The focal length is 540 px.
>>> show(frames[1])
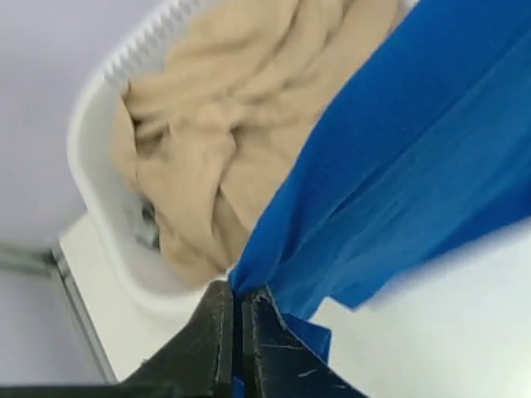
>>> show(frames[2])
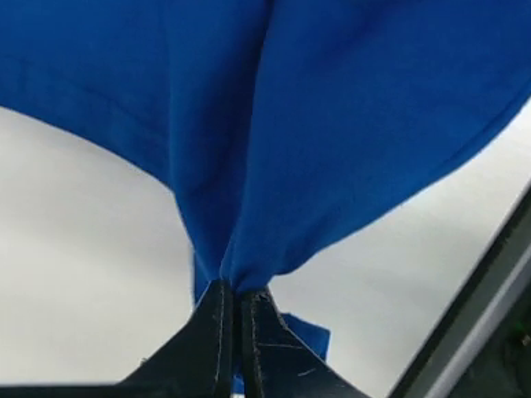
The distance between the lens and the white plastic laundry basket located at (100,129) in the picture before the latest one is 55.3 centimeters.
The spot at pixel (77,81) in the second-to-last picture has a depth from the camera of 57.7 centimeters.
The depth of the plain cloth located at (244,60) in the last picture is 22.5 centimeters.
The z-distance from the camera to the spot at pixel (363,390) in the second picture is 31.4 centimeters.
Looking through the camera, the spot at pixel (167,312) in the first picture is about 44.1 centimeters away.
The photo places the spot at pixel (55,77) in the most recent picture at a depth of 23.8 centimeters.
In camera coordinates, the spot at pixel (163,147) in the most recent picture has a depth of 24.8 centimeters.
